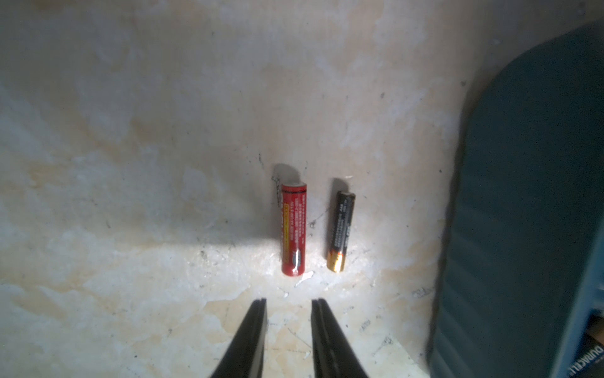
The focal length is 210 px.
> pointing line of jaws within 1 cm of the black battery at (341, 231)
no
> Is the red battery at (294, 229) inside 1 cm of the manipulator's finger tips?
no
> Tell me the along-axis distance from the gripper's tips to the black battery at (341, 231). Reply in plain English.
The black battery at (341, 231) is 3.1 cm ahead.
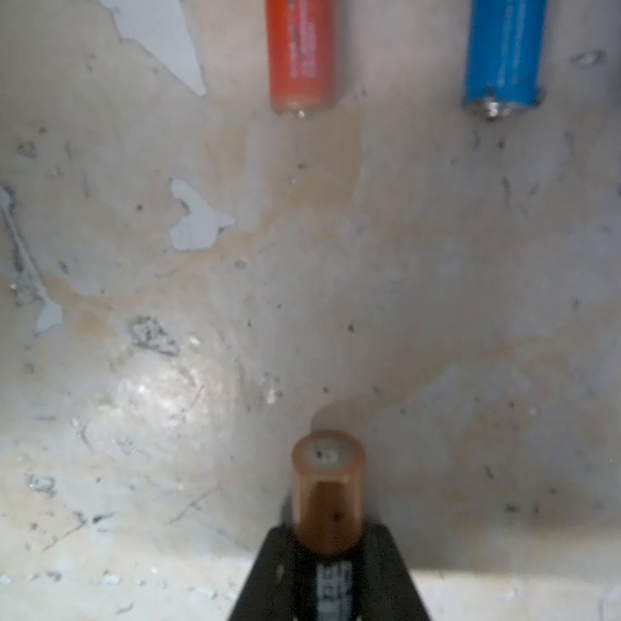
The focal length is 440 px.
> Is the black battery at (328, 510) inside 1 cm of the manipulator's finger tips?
no
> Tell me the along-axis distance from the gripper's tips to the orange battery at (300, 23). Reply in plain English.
The orange battery at (300, 23) is 0.5 cm ahead.
